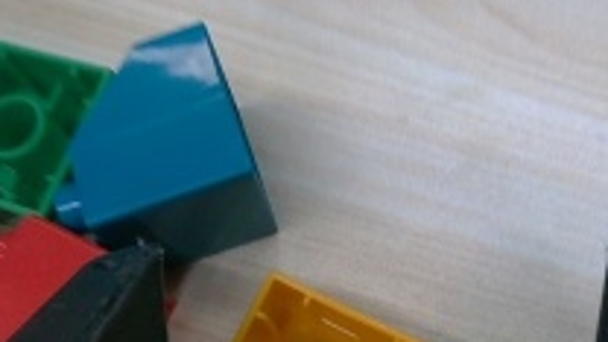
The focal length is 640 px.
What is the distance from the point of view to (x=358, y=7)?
0.507ft

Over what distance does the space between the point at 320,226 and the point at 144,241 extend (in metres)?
0.037

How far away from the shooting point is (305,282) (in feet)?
0.421

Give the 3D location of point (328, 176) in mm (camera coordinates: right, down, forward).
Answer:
(5, 2, 137)

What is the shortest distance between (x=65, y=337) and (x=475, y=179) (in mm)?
92

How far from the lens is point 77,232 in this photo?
0.358ft

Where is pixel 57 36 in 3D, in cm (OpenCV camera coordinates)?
(-6.0, -3.2, 16.0)

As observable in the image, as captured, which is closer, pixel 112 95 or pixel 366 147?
pixel 112 95

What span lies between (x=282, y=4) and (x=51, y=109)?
5.9 cm

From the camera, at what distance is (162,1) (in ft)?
0.528

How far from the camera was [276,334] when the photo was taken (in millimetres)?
114

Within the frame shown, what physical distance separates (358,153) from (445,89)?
0.99 inches

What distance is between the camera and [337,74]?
0.483 feet

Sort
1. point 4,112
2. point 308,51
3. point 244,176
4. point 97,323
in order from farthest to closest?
point 308,51 > point 4,112 > point 244,176 > point 97,323

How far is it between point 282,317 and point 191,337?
0.075ft

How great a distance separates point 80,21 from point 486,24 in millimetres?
97

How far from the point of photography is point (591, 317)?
12.0cm

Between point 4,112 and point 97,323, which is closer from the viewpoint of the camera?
point 97,323

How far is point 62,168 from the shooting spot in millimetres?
116

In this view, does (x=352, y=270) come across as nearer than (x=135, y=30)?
Yes

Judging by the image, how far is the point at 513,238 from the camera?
0.128 metres

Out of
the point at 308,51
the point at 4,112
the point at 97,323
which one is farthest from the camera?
the point at 308,51

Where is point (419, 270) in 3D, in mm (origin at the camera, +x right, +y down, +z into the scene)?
(23, 20, 127)
